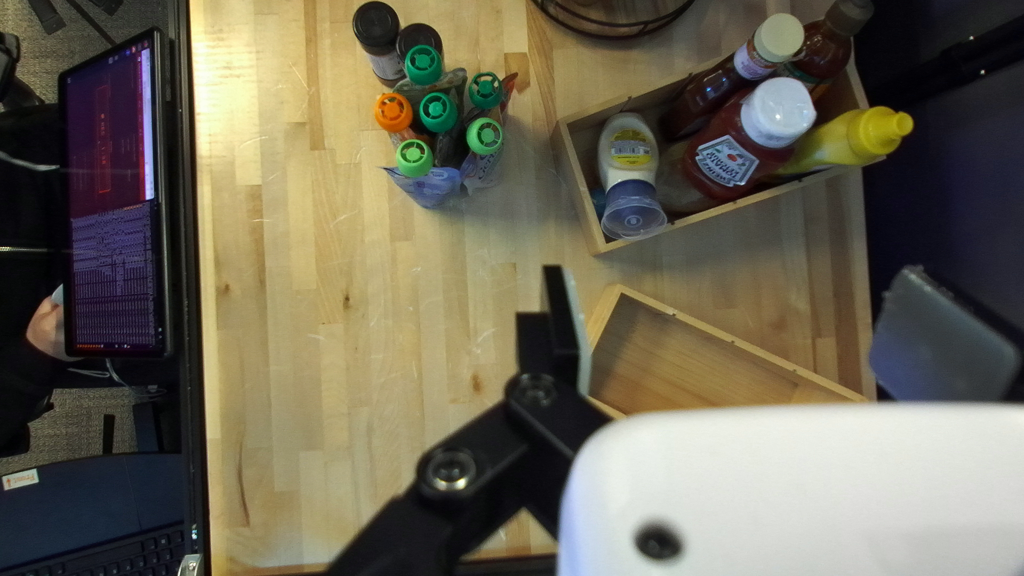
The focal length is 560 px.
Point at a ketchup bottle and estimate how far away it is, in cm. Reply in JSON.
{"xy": [737, 151], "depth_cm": 50.0}
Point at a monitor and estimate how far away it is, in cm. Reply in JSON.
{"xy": [112, 87], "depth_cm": 65.0}
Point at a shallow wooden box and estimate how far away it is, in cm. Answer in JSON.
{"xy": [577, 127], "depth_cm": 60.1}
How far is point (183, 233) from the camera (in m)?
0.624
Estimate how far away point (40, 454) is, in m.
1.483
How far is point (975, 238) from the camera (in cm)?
69.5
